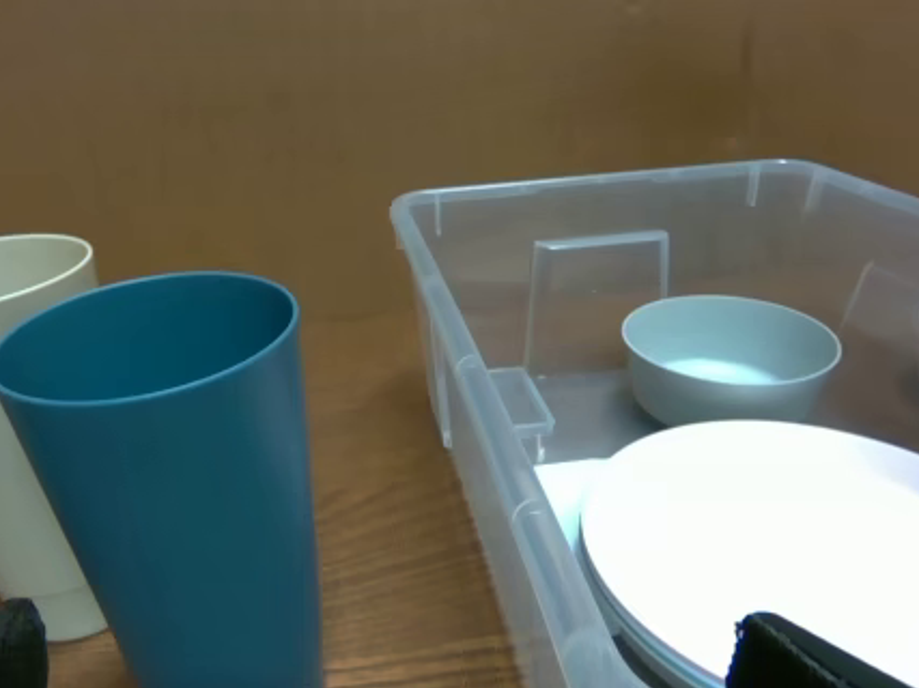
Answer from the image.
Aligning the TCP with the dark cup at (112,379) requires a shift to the left.
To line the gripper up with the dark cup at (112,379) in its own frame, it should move 9.9 cm left and 3.3 cm down.
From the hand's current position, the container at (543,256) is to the right.
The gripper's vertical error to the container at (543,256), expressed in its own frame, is 5.2 cm down.
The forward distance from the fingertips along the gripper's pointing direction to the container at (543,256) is 38.0 cm.
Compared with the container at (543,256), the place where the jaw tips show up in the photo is lower.
